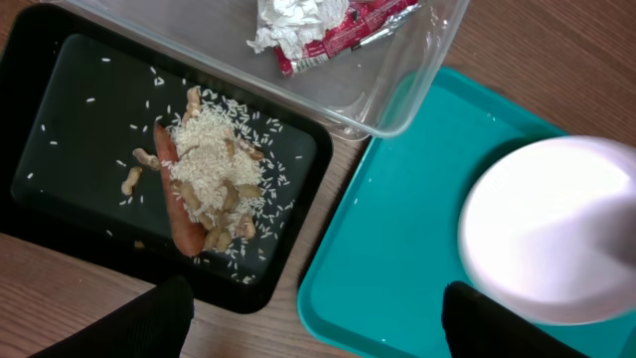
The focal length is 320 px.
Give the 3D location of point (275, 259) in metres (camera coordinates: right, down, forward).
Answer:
(-0.043, 0.079, 0.325)

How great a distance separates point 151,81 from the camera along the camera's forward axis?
296mm

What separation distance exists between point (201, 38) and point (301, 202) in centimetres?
18.0

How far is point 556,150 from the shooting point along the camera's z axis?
1.069 feet

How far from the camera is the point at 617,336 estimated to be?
0.39 metres

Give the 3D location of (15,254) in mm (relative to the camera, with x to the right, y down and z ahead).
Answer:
(-285, 69, 300)

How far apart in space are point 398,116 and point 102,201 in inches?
11.02

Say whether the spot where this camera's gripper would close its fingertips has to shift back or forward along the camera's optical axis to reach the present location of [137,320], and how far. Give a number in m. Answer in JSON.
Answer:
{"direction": "back", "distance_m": 0.027}

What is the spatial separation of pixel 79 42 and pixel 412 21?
31.0 cm

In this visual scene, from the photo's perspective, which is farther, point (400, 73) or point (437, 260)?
point (437, 260)

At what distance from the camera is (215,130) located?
302mm

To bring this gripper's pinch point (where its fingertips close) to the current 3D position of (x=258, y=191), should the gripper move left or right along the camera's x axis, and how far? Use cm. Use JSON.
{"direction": "left", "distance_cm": 5.8}

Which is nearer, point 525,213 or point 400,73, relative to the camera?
point 400,73

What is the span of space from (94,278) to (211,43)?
9.96 inches

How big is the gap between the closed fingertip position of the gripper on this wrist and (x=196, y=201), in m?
0.22

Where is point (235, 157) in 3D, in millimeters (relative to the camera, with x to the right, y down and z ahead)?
(-79, -21, 304)

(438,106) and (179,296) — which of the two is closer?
(179,296)

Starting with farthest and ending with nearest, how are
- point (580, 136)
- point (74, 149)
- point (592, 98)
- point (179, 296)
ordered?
point (592, 98) > point (580, 136) > point (74, 149) > point (179, 296)

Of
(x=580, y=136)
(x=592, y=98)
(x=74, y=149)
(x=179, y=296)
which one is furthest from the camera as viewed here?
(x=592, y=98)

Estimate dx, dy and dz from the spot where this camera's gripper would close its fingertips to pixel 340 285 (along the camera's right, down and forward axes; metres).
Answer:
(0.024, 0.078, 0.246)

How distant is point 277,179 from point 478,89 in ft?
0.72

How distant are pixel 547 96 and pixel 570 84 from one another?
0.03 m

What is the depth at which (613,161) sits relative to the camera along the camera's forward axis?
0.32 m

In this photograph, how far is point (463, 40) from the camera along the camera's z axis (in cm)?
32.8

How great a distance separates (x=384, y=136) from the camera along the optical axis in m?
0.23

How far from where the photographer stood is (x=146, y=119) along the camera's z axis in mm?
300

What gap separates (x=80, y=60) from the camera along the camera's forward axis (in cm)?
28.9
